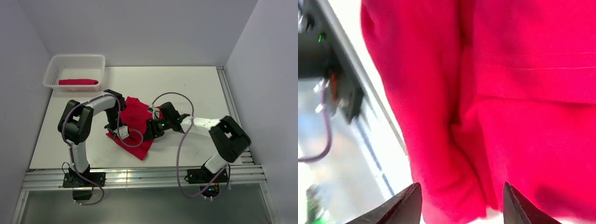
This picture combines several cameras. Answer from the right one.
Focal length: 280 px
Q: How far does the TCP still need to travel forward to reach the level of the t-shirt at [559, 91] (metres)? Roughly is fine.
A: roughly 0.03 metres
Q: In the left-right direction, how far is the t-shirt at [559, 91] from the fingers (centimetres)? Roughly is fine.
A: right: 5 centimetres
